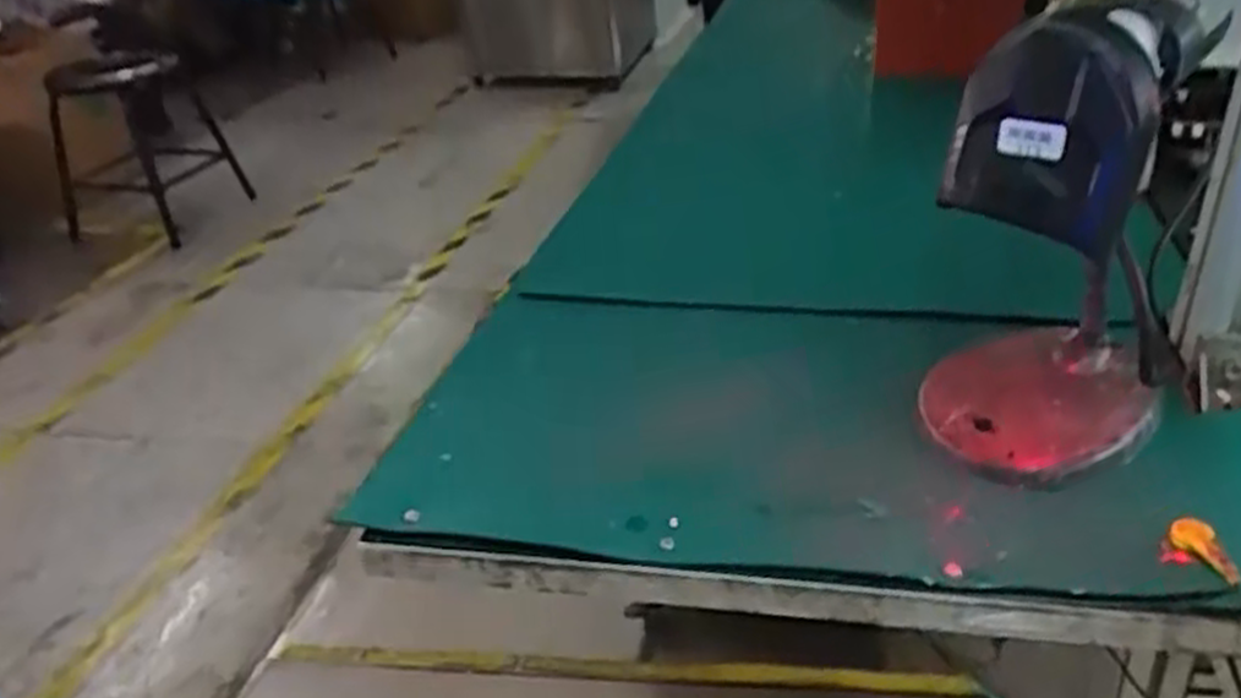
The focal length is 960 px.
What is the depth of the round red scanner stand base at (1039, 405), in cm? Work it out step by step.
Endpoints: (925, 431), (1137, 363)
Real size: about 11.8 cm
Size in the image = sqrt((1137 - 925)^2 + (431 - 363)^2) = 223 px
Distance from the camera = focal length * real size / size in the image = 960 * 11.8 / 223 = 50.8 cm
